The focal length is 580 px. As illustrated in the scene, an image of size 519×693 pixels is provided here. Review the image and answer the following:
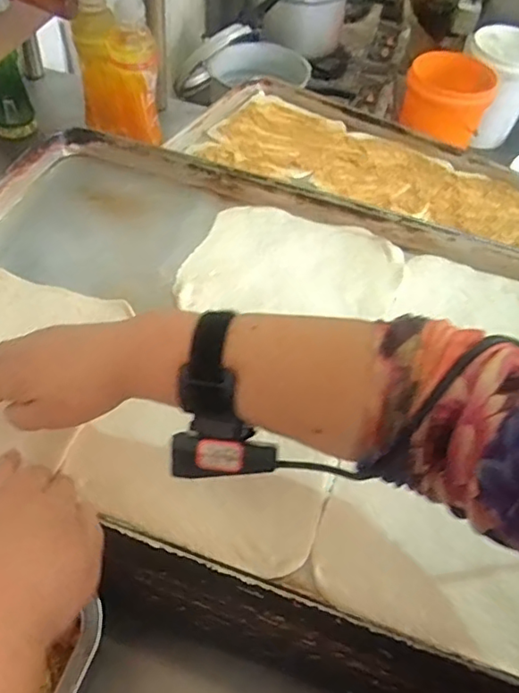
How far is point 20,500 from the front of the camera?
0.323 m

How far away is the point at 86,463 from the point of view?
42.1 cm

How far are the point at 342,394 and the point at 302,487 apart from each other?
0.140 m

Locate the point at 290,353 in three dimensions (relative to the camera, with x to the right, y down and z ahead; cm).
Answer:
(1.7, 0.5, 32.4)

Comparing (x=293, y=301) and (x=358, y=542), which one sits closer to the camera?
(x=358, y=542)

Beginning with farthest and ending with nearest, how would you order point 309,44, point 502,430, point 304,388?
1. point 309,44
2. point 304,388
3. point 502,430

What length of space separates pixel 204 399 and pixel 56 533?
11.2 centimetres

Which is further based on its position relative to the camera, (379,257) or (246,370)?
(379,257)

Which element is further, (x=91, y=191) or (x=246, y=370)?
(x=91, y=191)

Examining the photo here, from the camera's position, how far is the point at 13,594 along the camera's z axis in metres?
0.262

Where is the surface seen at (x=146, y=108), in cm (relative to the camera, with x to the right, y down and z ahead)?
(-16.6, -34.3, 88.1)

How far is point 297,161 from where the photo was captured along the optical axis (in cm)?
97.7

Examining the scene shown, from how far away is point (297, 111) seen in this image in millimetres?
1070

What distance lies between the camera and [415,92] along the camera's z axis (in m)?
2.174

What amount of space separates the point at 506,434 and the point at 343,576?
177mm

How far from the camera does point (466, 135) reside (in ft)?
7.247

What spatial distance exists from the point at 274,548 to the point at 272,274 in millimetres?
266

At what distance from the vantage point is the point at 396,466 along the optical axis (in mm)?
326

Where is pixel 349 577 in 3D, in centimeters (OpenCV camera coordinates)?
(6.2, 15.9, 38.8)

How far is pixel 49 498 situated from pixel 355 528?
21.2 centimetres

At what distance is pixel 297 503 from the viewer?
416 millimetres

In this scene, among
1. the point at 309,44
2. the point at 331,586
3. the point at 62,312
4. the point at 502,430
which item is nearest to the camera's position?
the point at 502,430

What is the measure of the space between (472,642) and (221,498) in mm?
192
